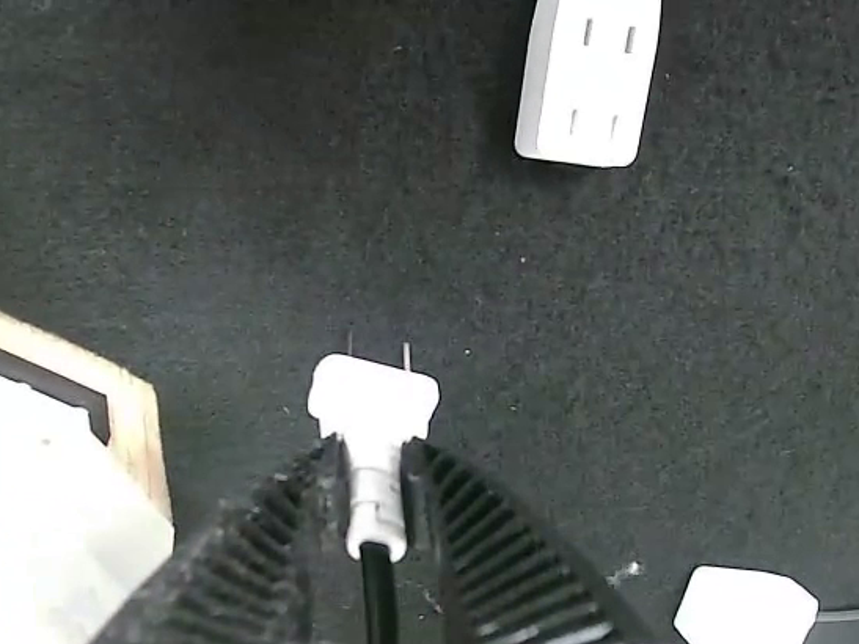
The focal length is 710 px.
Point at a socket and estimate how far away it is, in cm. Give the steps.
Position in the image: (588, 76)
Edge pixels: (525, 69), (649, 87)
Size in the image = √((649 − 525)² + (87 − 69)²) = 125 px
Physical size ≈ 3.3 cm
Distance from the camera = focal length × physical size ÷ size in the image = 710 × 3.3 ÷ 125 = 18.7 cm
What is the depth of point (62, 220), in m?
0.181
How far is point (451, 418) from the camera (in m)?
0.228
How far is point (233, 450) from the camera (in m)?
0.212
